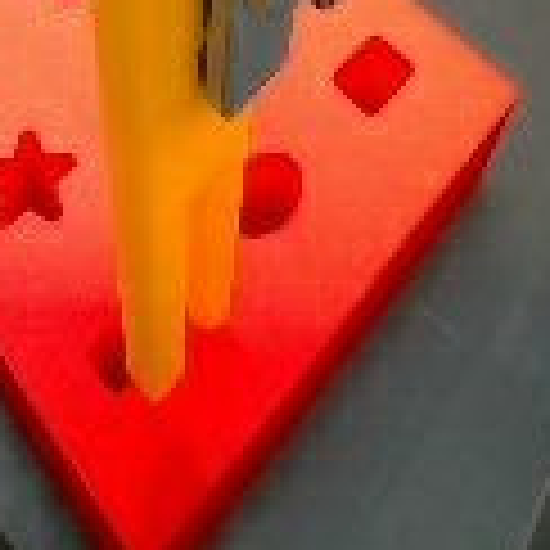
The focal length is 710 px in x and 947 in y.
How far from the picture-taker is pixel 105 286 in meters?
0.254

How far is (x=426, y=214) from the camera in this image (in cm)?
29.5

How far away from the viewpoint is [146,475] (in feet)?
0.754

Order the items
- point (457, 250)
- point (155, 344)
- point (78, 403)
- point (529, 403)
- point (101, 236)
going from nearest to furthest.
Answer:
point (155, 344) → point (78, 403) → point (101, 236) → point (529, 403) → point (457, 250)

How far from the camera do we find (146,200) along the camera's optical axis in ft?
0.515

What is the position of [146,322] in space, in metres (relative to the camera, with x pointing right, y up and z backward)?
(-0.037, -0.010, -0.204)

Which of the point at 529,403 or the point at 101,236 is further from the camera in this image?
the point at 529,403

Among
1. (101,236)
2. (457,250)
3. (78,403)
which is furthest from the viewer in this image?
(457,250)

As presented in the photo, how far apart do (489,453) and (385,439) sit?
42 mm

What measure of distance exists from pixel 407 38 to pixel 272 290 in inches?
4.96

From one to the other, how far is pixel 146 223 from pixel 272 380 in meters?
0.099

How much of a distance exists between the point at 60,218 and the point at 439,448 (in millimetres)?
168

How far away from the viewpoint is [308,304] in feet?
0.873

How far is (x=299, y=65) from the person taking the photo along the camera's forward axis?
317 mm

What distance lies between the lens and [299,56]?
0.319m

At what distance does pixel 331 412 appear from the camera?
30.5 centimetres

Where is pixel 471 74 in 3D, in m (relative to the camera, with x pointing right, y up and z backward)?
(0.087, 0.068, -0.330)

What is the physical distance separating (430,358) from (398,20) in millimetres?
118

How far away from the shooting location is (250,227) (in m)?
0.319

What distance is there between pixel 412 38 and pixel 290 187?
3.39 inches

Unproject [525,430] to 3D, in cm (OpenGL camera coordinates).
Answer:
(10.1, -4.7, -31.7)

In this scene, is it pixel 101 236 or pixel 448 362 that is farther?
pixel 448 362

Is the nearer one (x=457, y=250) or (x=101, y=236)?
(x=101, y=236)
